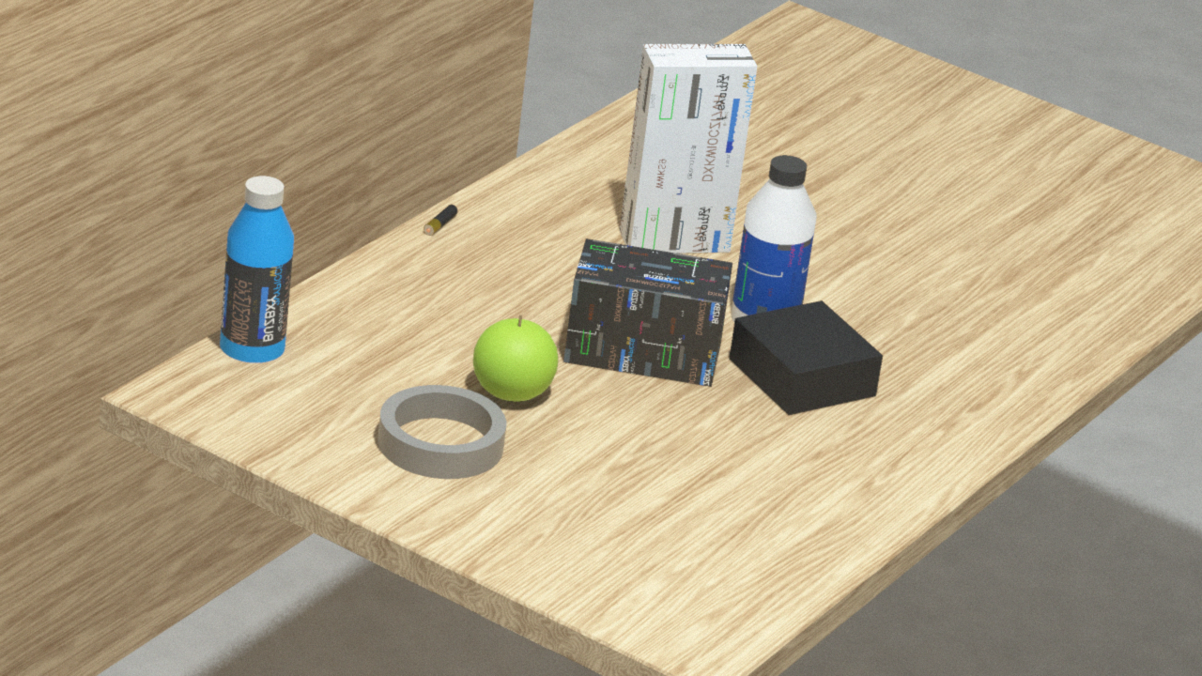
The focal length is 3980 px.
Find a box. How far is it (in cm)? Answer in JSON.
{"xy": [806, 357], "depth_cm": 320.0}
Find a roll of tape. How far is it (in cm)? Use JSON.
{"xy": [440, 454], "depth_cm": 305.0}
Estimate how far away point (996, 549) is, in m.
4.21
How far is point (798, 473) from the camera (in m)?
3.12
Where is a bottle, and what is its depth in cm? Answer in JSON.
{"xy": [776, 242], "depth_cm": 325.7}
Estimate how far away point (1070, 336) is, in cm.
335.7
